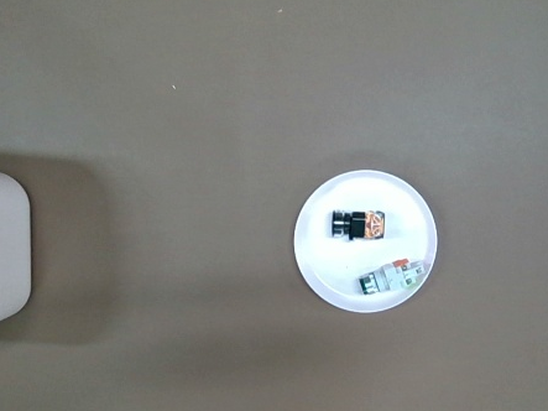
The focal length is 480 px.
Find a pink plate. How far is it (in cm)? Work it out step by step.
Location: (322, 266)
Endpoints: (294, 231), (437, 251)
Size in pixels = √((437 - 294)² + (251 - 231)²) = 144 px
True size ≈ 18.8 cm
Depth = focal length · true size / size in pixels = 480 · 18.8 / 144 = 62.7 cm
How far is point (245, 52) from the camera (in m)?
0.613
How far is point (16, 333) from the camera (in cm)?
67.1
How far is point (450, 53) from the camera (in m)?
0.604
